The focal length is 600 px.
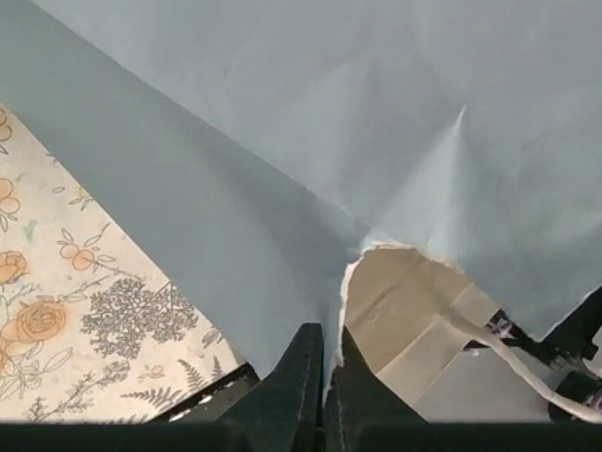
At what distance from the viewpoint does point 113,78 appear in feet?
0.541

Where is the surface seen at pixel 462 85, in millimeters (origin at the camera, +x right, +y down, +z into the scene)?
(35, -30, 129)

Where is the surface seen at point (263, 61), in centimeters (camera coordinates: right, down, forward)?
(-0.8, -3.8, 14.0)

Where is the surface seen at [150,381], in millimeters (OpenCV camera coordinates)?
(-102, 107, 411)

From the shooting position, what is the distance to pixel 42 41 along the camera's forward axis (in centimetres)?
17.7

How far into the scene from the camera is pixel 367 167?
13.1 cm

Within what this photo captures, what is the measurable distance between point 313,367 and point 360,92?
0.061 meters

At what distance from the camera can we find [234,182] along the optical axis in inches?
5.96

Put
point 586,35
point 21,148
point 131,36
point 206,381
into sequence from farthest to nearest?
point 206,381, point 21,148, point 131,36, point 586,35

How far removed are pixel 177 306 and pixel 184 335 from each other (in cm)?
2.4

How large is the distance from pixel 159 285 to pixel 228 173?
251 millimetres

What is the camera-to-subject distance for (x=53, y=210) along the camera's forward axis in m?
0.330

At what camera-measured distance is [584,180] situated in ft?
0.424

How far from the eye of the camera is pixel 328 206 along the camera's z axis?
133 mm

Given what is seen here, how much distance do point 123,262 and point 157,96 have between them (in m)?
0.227

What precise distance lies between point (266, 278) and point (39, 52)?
0.095 m

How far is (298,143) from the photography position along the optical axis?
0.447ft

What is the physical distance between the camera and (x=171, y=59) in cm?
14.7

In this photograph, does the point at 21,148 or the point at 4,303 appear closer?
the point at 21,148

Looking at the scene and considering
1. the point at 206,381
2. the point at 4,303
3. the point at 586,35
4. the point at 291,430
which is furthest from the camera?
the point at 206,381

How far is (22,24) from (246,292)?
10.2cm

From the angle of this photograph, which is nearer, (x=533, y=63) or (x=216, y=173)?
(x=533, y=63)

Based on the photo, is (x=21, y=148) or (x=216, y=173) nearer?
(x=216, y=173)
